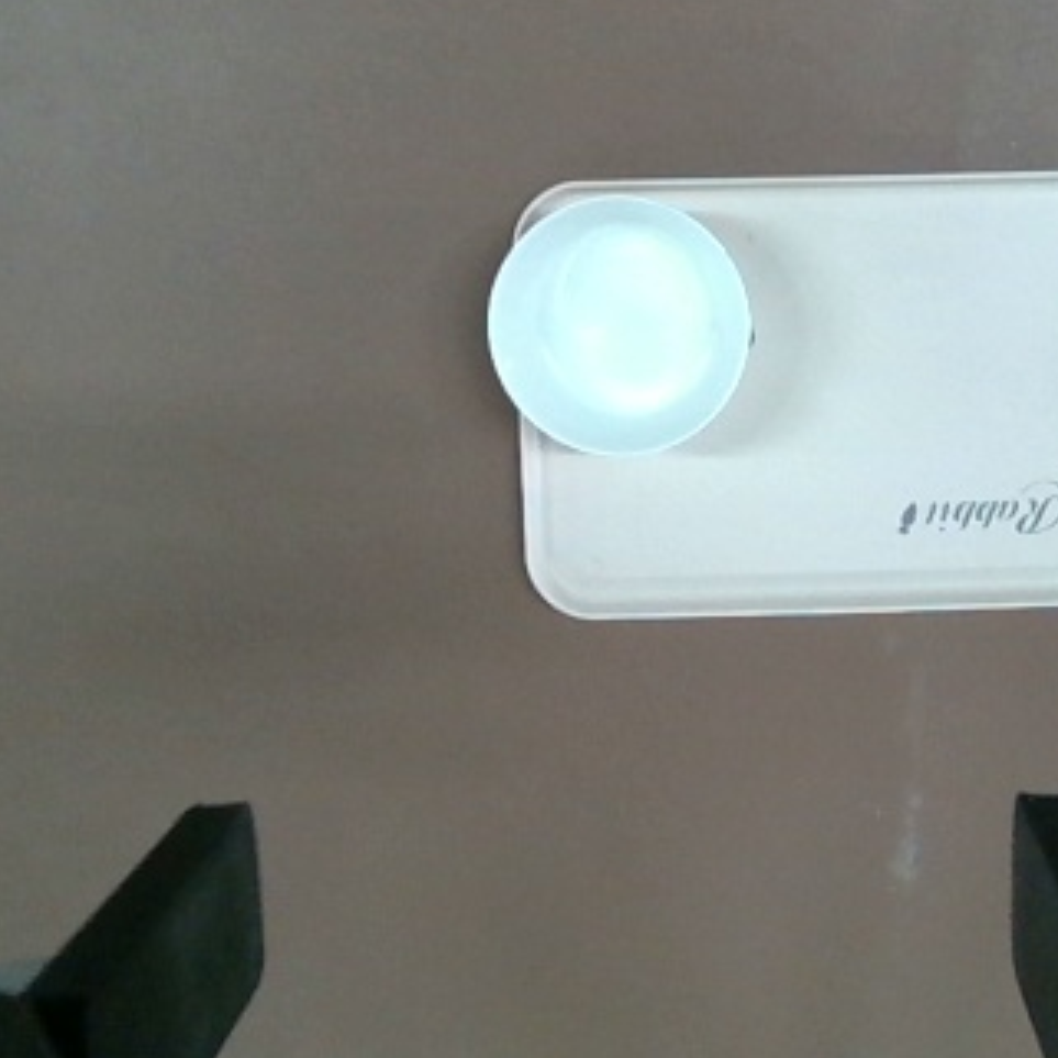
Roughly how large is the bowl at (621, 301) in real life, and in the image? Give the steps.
True size ≈ 12.0 cm
Opposite edges: (489, 324), (749, 324)
Size in pixels = 749 - 489 = 260 px
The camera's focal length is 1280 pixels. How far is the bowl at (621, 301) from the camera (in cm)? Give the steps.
Distance from the camera = focal length * true size / size in pixels = 1280 * 12.0 / 260 = 59.1 cm
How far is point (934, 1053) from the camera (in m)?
0.682
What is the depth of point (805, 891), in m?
0.670
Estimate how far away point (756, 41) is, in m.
0.622
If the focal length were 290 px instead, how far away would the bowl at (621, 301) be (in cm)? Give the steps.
Distance from the camera = focal length * true size / size in pixels = 290 * 12.0 / 260 = 13.4 cm
